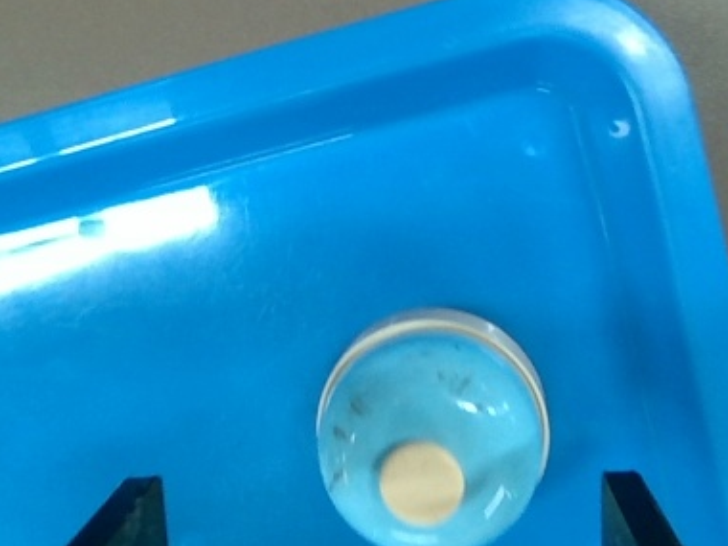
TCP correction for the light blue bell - 0.4 inches to the right and 0.2 inches up
